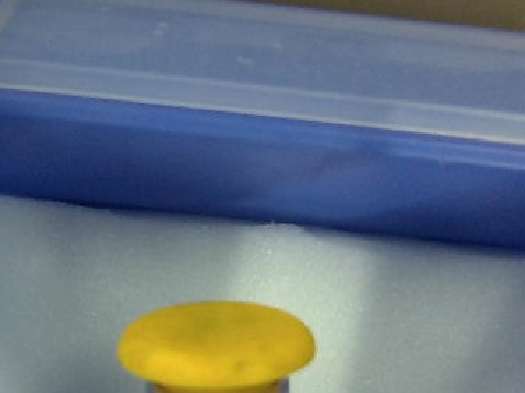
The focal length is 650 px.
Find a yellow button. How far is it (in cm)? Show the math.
Pixel: (211, 350)
Opposite edges: (117, 352), (314, 352)
Apparent span = 314 - 117 = 197 px
Actual span ~ 4.3 cm
Distance = focal length * actual span / apparent span = 650 * 4.3 / 197 = 14.2 cm
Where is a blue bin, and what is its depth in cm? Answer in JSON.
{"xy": [112, 98], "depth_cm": 13.5}
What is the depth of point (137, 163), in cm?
15.5
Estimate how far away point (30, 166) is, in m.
0.161
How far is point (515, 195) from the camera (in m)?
0.153
